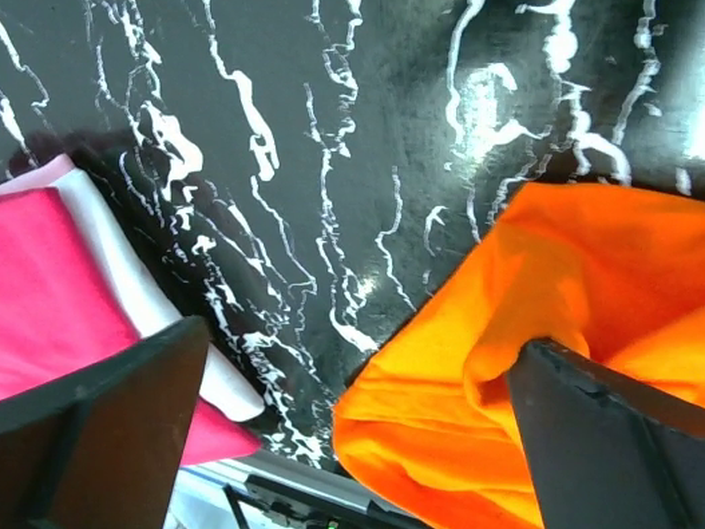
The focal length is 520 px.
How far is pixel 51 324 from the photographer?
31.0 cm

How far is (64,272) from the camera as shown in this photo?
282 mm

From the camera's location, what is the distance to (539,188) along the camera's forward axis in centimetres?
18.8

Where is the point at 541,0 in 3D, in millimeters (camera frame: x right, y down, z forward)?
(57, -80, 156)

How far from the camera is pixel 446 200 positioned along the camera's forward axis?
0.706 feet

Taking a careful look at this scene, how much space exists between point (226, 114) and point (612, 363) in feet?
0.62

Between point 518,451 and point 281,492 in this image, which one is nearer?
point 518,451

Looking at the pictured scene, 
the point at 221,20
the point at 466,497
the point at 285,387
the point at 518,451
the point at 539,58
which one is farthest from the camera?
the point at 285,387

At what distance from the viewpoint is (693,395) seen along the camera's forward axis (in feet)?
0.60

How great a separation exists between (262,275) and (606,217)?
0.18 meters

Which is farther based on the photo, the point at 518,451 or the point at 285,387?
the point at 285,387

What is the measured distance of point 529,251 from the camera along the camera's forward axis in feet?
0.61

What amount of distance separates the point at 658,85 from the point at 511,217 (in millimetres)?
64

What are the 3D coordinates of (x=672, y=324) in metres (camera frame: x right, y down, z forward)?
(0.107, 0.020, 0.171)

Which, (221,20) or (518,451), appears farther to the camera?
(518,451)

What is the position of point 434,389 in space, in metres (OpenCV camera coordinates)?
(0.043, 0.066, 0.275)

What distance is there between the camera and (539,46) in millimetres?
164

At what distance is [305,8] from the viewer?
0.620ft

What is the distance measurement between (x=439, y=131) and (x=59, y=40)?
192mm

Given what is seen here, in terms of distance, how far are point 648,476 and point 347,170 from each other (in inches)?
6.83

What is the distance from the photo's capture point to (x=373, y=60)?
0.19 m

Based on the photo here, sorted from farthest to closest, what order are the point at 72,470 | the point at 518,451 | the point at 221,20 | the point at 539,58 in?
the point at 518,451 > the point at 221,20 > the point at 539,58 > the point at 72,470

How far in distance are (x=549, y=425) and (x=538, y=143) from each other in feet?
0.35
